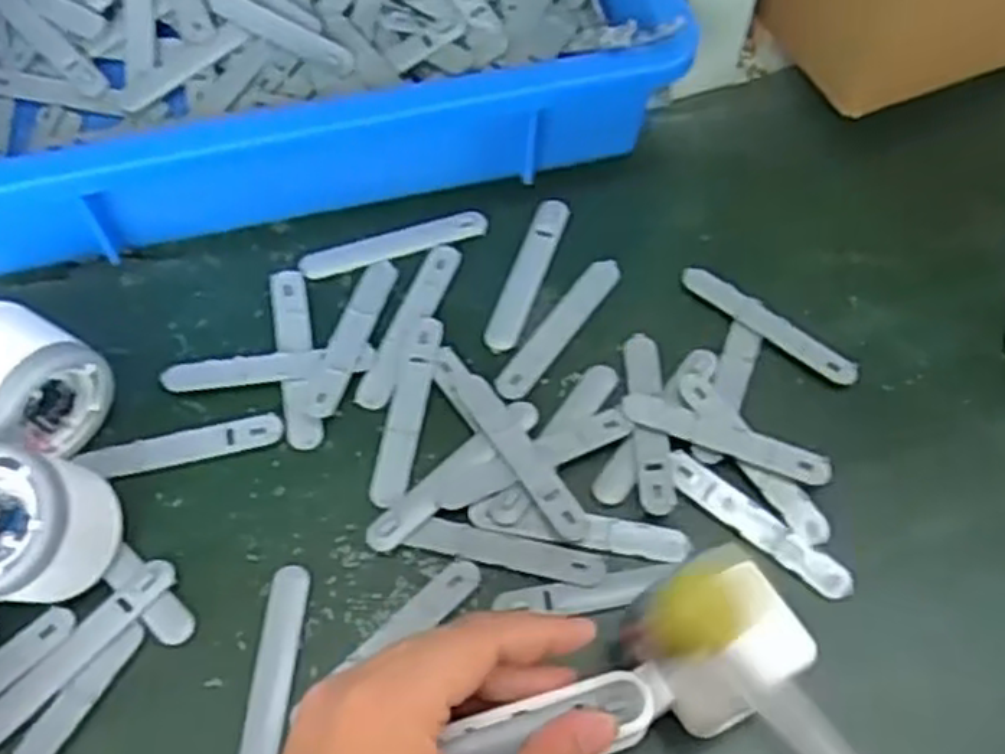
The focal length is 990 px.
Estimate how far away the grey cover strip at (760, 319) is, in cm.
48.2
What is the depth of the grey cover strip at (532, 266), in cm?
49.3
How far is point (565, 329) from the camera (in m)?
0.477
